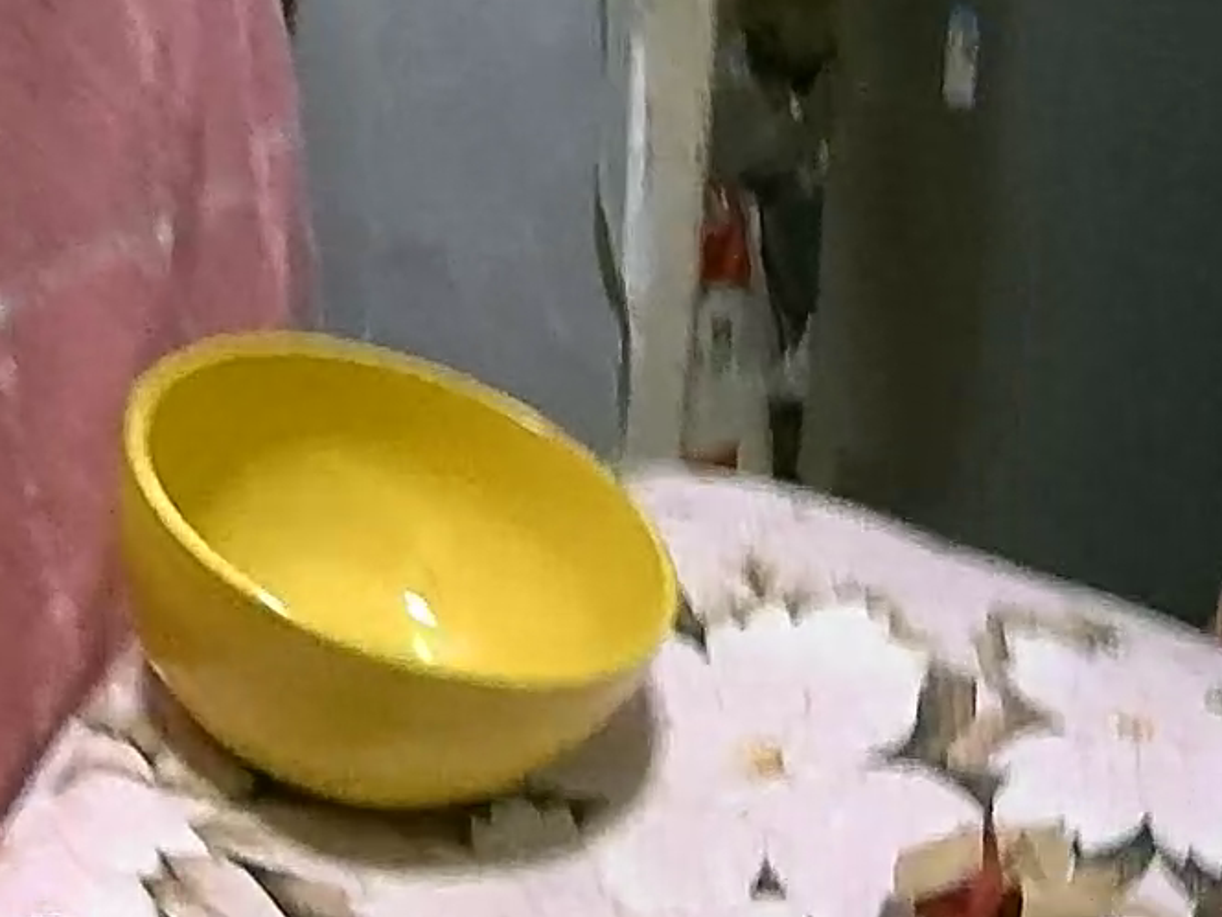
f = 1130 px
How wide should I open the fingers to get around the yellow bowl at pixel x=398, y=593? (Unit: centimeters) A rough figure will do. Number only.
12
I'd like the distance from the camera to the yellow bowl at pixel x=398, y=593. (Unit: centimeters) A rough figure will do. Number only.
33
